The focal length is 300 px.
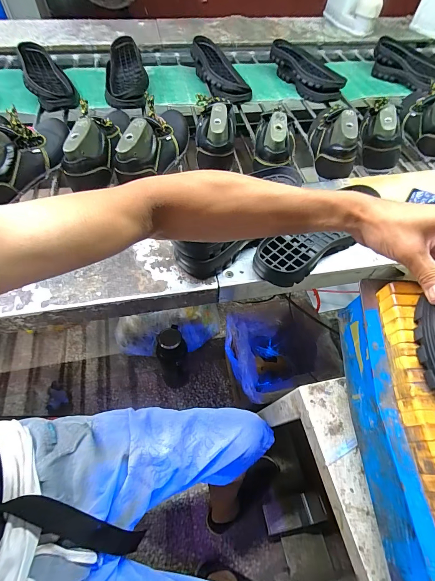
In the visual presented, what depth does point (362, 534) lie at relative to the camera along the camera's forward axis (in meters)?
0.355

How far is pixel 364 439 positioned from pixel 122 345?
33.95 inches

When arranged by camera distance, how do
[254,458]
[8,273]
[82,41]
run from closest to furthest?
1. [8,273]
2. [254,458]
3. [82,41]

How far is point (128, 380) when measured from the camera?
1093 millimetres

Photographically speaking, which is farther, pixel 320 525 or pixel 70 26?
pixel 70 26

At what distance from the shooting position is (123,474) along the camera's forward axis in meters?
0.454

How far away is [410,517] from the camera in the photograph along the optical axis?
0.269 meters

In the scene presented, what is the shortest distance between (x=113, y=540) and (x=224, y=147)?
0.701m

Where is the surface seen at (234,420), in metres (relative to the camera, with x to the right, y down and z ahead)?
(0.032, 0.249, 0.575)

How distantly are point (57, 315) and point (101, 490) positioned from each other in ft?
0.867

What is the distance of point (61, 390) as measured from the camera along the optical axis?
102.6 cm

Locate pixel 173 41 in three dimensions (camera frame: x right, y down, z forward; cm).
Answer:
(-15.8, -88.4, 107.0)

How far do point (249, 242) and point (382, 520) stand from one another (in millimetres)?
400

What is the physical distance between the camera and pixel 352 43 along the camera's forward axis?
1175mm

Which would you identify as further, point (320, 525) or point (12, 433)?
point (320, 525)

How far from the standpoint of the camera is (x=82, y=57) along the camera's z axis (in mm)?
1019

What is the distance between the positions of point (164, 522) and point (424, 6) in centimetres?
206.1

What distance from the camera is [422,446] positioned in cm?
27.5

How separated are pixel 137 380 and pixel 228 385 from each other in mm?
329

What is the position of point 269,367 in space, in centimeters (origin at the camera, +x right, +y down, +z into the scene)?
(17.1, 25.3, 98.7)

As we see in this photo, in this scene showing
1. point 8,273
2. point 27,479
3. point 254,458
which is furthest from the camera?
point 254,458

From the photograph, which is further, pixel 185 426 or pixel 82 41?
pixel 82 41

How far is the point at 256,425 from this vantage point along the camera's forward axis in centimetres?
58.6
